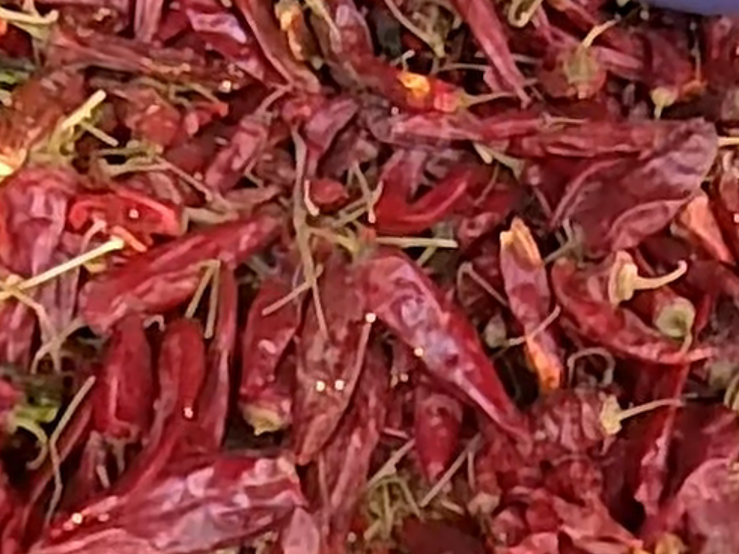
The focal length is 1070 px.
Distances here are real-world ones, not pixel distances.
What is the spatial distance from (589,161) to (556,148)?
0.018m

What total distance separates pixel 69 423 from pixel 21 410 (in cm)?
2.1

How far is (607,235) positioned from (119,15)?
28.6cm

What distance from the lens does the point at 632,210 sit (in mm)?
507

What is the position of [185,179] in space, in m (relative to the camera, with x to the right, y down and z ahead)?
(-0.092, -0.050, 0.558)

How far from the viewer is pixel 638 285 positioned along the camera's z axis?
1.616ft

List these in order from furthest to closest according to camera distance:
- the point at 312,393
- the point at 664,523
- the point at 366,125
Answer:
the point at 366,125 > the point at 312,393 > the point at 664,523

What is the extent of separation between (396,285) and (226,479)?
0.114 meters

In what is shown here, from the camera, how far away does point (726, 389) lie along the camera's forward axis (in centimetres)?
51.2

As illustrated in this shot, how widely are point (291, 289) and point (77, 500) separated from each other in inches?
5.19

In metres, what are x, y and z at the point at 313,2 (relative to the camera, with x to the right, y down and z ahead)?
(-0.030, -0.148, 0.581)

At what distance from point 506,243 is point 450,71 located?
115 millimetres

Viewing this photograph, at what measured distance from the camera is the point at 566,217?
52.8 centimetres

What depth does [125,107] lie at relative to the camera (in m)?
0.559

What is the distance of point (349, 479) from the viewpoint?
0.506 metres

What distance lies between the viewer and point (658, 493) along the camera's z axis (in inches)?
18.28

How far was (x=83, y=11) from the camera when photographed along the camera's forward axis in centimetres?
57.2

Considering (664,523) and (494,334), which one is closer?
(664,523)

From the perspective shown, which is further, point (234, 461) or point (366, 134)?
point (366, 134)

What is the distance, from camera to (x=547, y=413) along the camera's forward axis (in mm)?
494

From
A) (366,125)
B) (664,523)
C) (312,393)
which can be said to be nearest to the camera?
(664,523)

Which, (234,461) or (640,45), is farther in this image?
(640,45)

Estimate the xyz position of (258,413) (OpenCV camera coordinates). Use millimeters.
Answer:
(-51, 64, 519)
